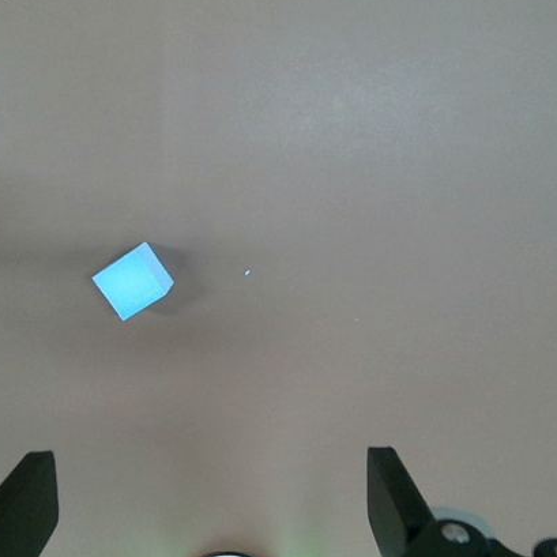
Question: Say whether the blue block at (136,281) is left of the gripper. (yes/no)
Answer: yes

Question: Robot self-check: advance 190 mm in gripper direction; still short of the blue block at (136,281)? (yes/no)
Answer: yes

